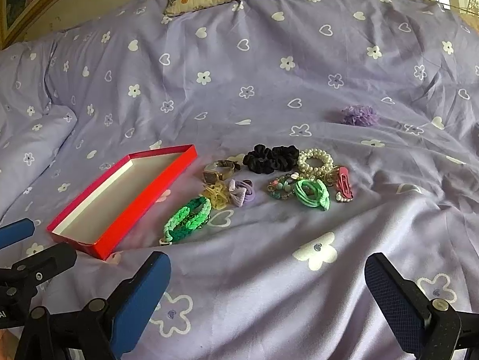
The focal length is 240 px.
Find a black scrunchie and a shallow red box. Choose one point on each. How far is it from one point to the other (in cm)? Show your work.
Black scrunchie: pixel (264, 160), depth ≈ 39.0 cm
Shallow red box: pixel (108, 208), depth ≈ 37.9 cm
Offset in the image plane ≈ 30.0 cm
Depth offset = 39.0 − 37.9 = 1.1 cm
Distance = √(offset in the image plane² + depth offset²) = √(30.0² + 1.1²) = 30.0 cm
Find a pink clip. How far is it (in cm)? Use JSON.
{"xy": [344, 195], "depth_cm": 29.1}
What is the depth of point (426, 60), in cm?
49.1
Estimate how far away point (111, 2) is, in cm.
66.2
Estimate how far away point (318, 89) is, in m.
0.599
